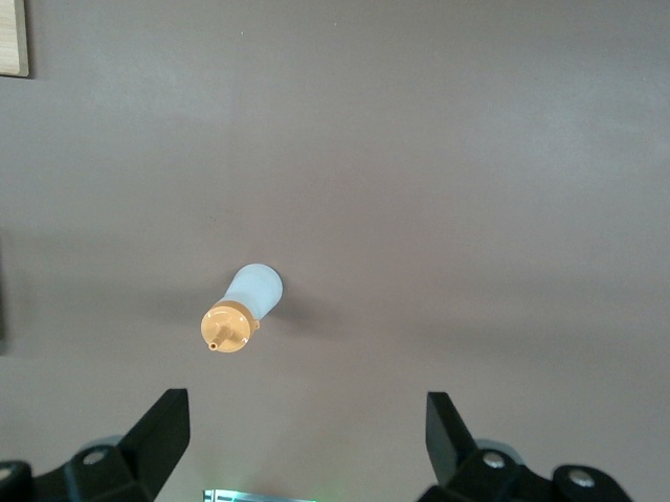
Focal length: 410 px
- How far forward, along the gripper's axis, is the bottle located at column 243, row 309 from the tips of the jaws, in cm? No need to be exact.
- Approx. 27 centimetres.
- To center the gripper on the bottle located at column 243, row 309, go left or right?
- Left.
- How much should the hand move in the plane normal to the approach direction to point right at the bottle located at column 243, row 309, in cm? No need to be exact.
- 9 centimetres to the left; 3 centimetres down.
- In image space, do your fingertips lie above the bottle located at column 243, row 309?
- No.
